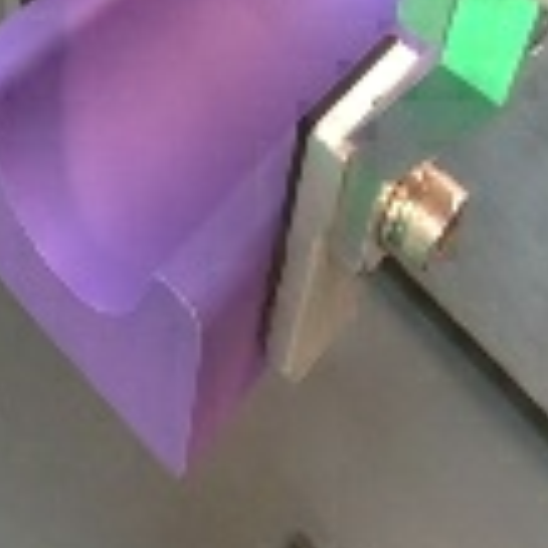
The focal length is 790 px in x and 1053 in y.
How far back from the lens is the surface at (449, 27) (inches)?
Answer:
Around 4.3 inches.
Checking: how far is the surface at (274, 52) from my camera right now (inches)?
Answer:
Around 7.2 inches.
Along the viewing direction, how far away is the surface at (414, 213) (inches)?
Answer:
Around 4.5 inches.
How far is the surface at (118, 123) from me, looking through this camera (inches)?
Answer:
Around 6.2 inches.
